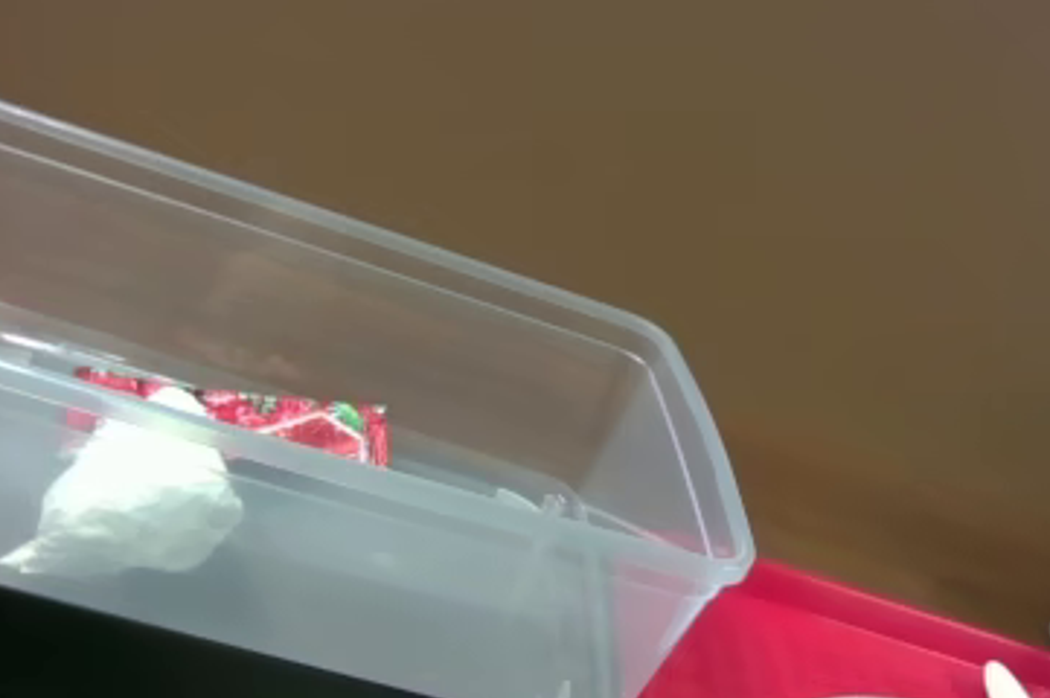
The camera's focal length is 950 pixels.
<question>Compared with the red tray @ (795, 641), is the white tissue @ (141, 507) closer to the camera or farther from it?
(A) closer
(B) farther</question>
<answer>A</answer>
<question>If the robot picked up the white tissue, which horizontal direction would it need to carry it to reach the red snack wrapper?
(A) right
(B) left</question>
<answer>A</answer>
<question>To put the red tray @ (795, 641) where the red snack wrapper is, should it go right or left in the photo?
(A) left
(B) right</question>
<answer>A</answer>
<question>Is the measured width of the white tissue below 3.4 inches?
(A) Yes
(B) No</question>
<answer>A</answer>
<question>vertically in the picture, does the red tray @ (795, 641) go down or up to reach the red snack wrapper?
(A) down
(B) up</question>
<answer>B</answer>
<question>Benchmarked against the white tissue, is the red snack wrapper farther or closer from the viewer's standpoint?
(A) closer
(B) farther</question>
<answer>B</answer>
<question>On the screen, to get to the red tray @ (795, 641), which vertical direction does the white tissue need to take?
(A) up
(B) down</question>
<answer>B</answer>
